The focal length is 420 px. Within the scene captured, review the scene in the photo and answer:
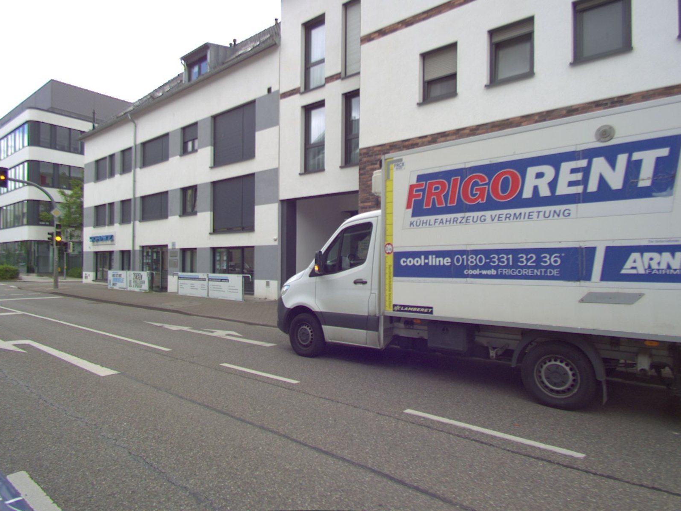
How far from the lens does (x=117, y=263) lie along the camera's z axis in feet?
76.6

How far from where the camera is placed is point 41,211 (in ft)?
141

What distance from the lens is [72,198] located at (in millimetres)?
35924

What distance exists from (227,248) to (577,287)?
14.6 m

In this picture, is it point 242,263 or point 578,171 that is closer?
point 578,171

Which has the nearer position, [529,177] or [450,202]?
[529,177]

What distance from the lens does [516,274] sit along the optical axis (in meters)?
4.72

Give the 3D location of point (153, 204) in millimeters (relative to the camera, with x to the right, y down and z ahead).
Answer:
(-9612, -2533, 21234)

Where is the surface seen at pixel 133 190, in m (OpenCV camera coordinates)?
(-11.12, -3.39, 22.18)

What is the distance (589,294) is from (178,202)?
60.2ft

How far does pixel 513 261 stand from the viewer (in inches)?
187

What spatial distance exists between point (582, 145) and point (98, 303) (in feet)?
55.9

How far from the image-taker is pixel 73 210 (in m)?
37.3

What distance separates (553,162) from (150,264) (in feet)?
68.1

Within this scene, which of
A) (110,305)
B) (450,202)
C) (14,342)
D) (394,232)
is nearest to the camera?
(450,202)

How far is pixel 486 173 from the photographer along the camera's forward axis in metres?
4.94

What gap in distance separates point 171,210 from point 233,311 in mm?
9589

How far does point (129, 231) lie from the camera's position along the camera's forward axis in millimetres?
22582

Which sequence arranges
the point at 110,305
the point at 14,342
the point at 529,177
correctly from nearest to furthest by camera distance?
1. the point at 529,177
2. the point at 14,342
3. the point at 110,305

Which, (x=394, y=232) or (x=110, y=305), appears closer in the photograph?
(x=394, y=232)

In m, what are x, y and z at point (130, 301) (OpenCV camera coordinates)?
(-8.07, 1.71, 15.84)

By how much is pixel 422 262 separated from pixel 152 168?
19.4 metres

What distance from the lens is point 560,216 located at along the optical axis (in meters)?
4.47
